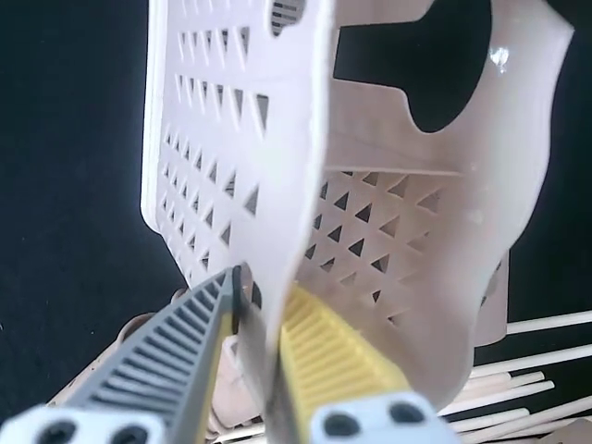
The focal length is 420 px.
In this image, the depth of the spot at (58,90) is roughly 30.3 cm.
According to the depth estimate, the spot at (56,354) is 29.5 cm from the camera.
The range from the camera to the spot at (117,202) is 29.5 cm.
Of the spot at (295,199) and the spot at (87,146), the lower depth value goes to the spot at (295,199).
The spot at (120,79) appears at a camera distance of 29.7 cm.
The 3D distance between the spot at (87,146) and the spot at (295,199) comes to 24.8 cm.
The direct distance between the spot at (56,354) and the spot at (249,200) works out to 24.5 cm.
